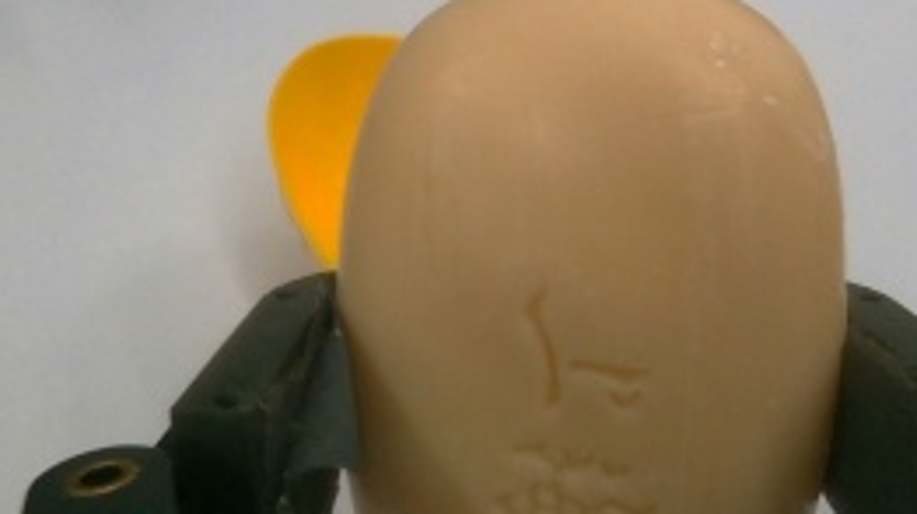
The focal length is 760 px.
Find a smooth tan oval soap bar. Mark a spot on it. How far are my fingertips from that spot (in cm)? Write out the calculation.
Where the fingertips would meet: at (555, 316), depth ≈ 11.2 cm
Smooth tan oval soap bar: at (593, 274), depth ≈ 7.4 cm
Forward = object depth − fingertip depth = 7.4 − 11.2 = -3.8 cm
Right of the fingertips ≈ 0.1 cm
Down from the fingertips ≈ -0.6 cm
Distance = √(forward² + right² + down²) = √((-3.8)² + 0.1² + (-0.6)²) = 3.8 cm
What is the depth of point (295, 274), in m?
0.24
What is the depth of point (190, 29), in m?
0.30
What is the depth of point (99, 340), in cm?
22.9
